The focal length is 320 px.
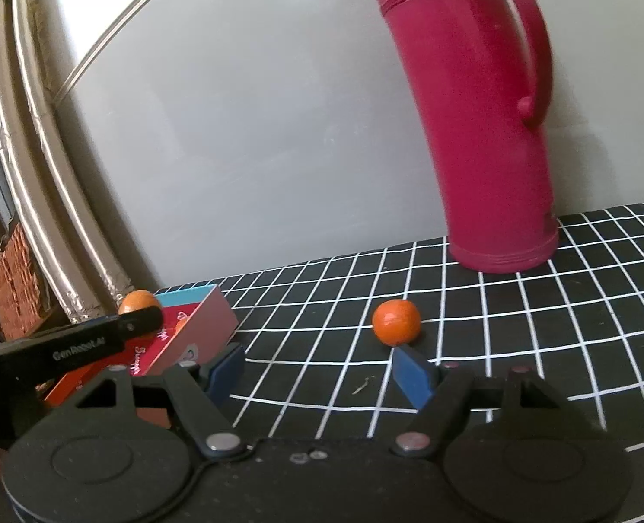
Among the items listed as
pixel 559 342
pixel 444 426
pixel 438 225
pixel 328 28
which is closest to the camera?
pixel 444 426

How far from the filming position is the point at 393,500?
0.132ft

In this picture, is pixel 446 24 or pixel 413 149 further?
pixel 413 149

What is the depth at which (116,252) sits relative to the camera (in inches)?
26.41

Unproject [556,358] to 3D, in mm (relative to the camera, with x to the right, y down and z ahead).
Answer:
(167, 67, 176)

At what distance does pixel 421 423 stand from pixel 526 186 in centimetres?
26.2

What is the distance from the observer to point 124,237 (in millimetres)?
658

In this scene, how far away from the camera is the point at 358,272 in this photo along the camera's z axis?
0.391m

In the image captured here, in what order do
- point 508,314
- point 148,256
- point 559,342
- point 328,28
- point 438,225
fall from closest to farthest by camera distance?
point 559,342, point 508,314, point 328,28, point 438,225, point 148,256

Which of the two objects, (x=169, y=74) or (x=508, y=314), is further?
(x=169, y=74)

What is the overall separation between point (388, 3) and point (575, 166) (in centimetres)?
29.6

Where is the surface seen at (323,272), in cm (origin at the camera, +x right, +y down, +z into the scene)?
(0.3, 1.5, 42.4)

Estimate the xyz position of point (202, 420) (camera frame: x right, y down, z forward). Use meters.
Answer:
(-0.026, 0.035, 0.061)

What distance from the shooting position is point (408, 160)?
1.276 ft

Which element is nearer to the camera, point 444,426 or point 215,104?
point 444,426

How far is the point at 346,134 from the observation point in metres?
0.400

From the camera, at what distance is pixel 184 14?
362mm

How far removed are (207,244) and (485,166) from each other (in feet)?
1.613

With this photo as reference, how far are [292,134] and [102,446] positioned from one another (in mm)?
434

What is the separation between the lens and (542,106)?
7.47 inches

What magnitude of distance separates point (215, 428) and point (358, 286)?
31.3 centimetres

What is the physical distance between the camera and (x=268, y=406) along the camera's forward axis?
24.5 centimetres

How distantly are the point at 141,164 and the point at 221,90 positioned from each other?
24.2 centimetres
